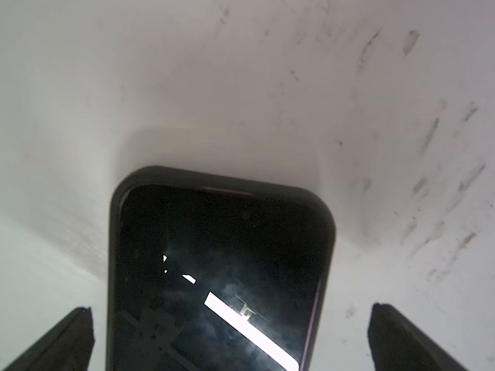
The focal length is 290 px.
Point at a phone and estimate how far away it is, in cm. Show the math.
Position in the image: (220, 247)
Opposite edges: (109, 291), (322, 297)
Size in the image = sqrt((322 - 109)**2 + (297 - 291)**2) = 213 px
Actual size ~ 7.8 cm
Distance = focal length * actual size / size in the image = 290 * 7.8 / 213 = 10.6 cm
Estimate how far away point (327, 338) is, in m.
0.124
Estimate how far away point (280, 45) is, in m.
0.094
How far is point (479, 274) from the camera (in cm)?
12.1
